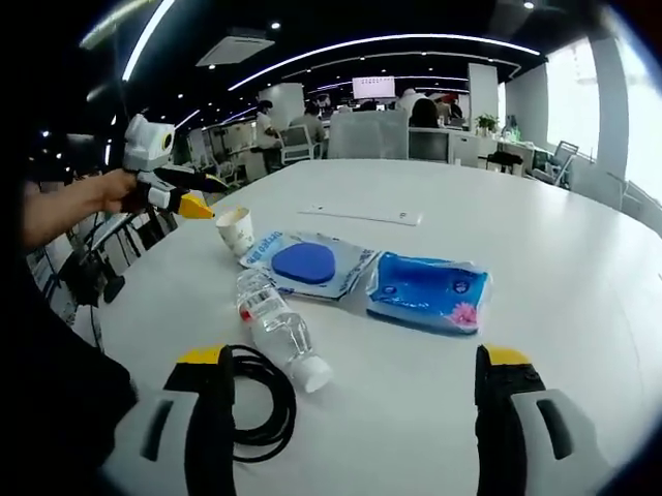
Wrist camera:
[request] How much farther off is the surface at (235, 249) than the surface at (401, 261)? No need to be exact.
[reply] About 9 centimeters.
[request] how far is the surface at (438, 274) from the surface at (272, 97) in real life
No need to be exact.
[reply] About 497 centimeters.
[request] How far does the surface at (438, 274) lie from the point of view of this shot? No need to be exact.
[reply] About 25 centimeters.
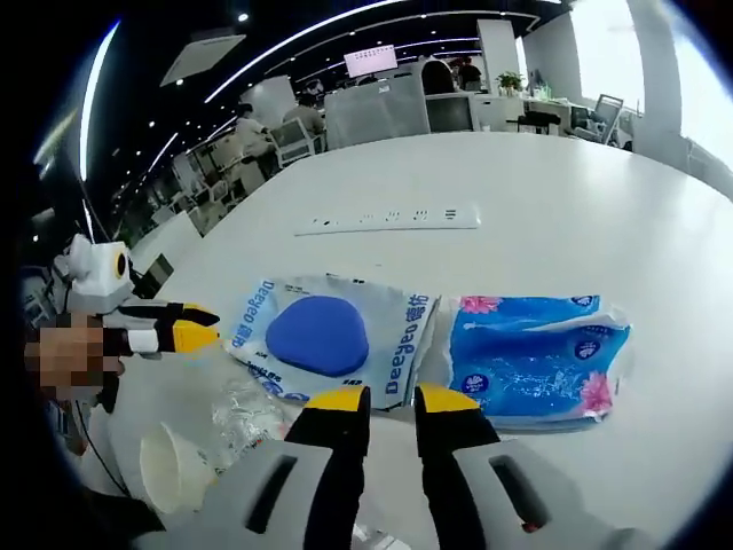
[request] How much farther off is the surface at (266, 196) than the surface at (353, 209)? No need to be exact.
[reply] About 25 centimeters.
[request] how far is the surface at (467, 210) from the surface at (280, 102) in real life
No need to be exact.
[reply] About 452 centimeters.
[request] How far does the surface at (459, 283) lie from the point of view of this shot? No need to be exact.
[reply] About 24 centimeters.
